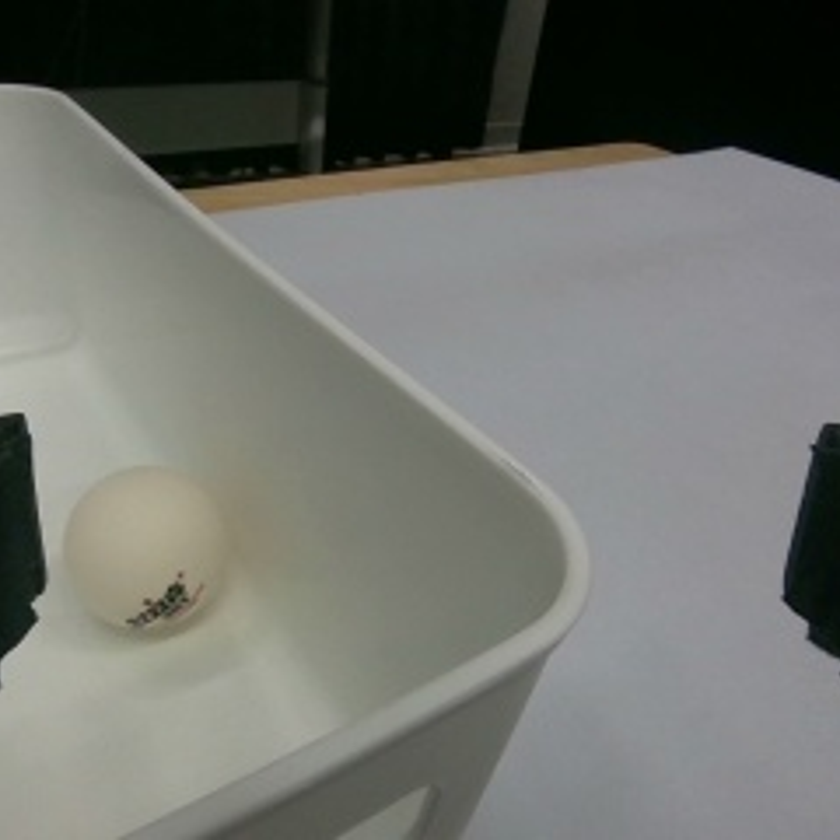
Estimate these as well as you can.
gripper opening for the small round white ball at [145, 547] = 1.5 in.
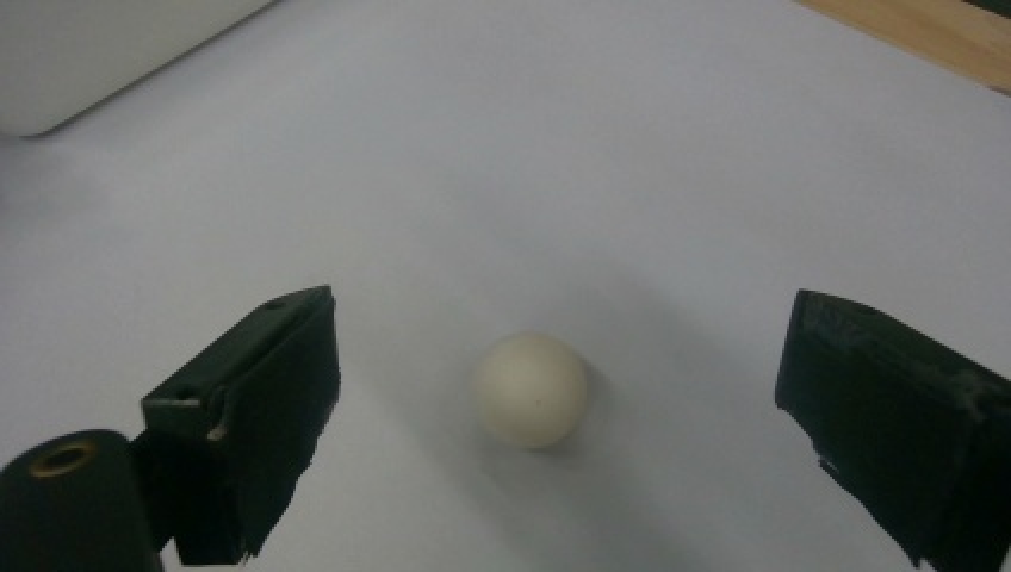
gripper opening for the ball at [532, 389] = 1.5 in.
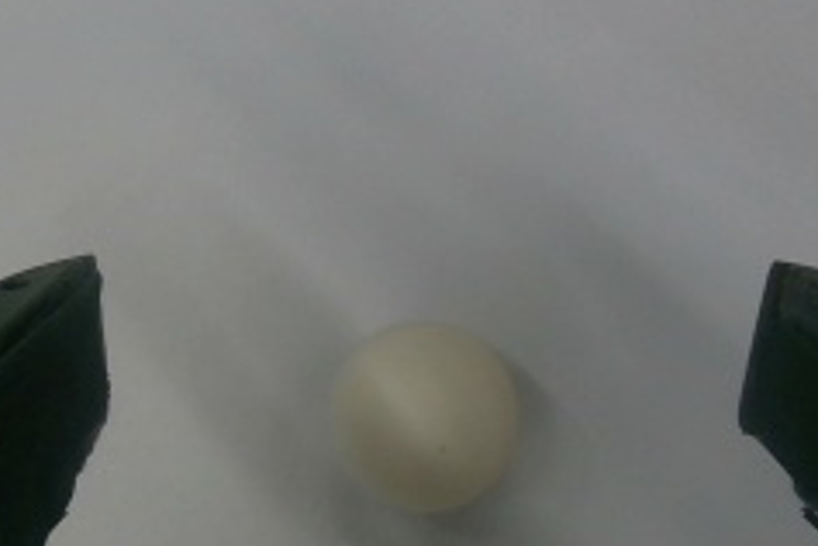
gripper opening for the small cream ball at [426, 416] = 1.5 in.
